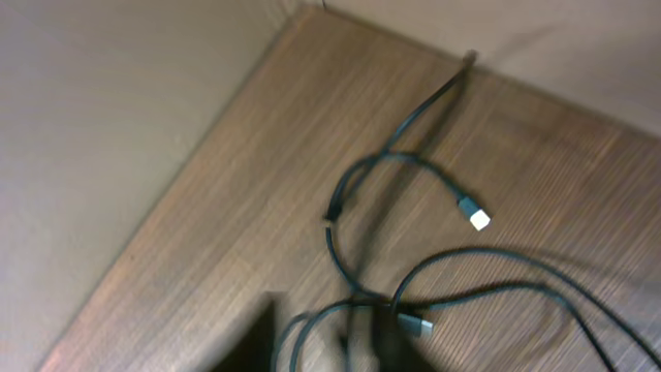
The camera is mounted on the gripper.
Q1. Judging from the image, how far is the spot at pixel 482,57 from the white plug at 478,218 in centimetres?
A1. approximately 16 centimeters

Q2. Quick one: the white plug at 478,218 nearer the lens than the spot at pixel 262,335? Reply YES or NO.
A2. NO

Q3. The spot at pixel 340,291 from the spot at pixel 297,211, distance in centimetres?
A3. approximately 10 centimeters

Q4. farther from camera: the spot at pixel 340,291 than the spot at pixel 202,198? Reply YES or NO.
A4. NO

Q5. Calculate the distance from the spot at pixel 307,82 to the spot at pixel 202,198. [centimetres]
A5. approximately 20 centimeters

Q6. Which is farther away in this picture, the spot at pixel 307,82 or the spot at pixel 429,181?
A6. the spot at pixel 307,82

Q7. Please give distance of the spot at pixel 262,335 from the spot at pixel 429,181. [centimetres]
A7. approximately 28 centimeters

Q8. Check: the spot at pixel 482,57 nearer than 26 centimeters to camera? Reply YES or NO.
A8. NO

